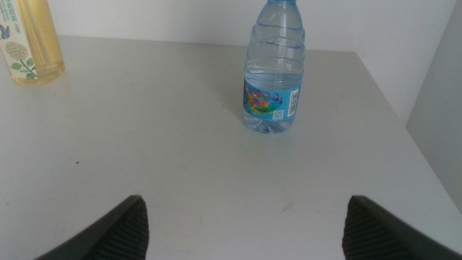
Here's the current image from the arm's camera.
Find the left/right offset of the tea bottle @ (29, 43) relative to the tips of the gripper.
27.1 cm left

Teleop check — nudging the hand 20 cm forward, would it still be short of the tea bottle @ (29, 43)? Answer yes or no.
yes

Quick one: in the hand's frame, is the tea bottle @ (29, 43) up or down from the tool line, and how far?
2.8 cm up

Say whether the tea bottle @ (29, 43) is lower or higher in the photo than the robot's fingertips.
higher

